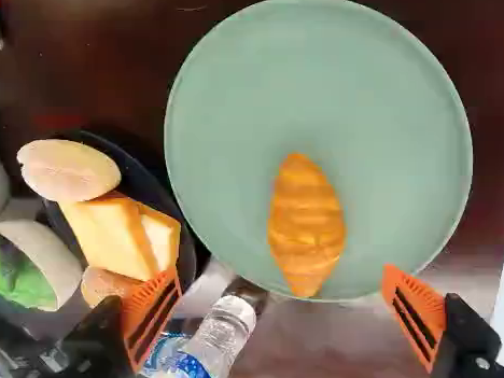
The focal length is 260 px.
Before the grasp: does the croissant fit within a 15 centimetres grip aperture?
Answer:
yes
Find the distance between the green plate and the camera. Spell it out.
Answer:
eighteen centimetres
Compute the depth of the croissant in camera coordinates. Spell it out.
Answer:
twenty centimetres
